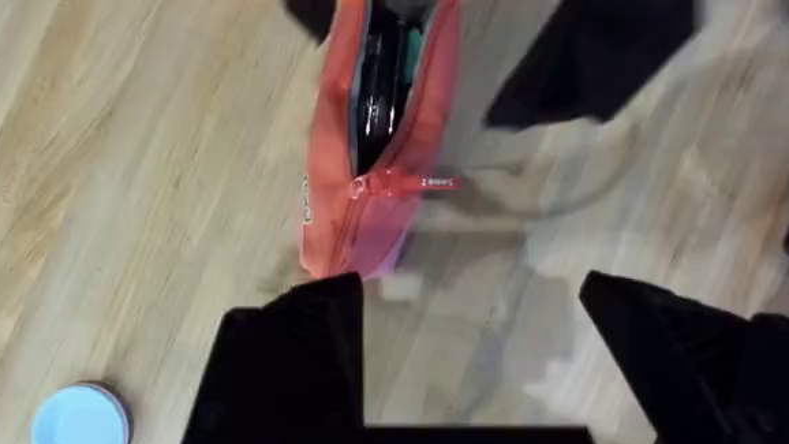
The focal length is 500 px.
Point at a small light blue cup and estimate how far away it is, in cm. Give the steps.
Location: (81, 433)
Edges: (30, 433), (131, 433)
Apparent size = 131 - 30 = 101 px
True size: about 8.5 cm
Depth = focal length * true size / apparent size = 500 * 8.5 / 101 = 42.1 cm
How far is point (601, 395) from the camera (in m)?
0.386
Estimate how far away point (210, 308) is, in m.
0.418
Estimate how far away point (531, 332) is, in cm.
39.4
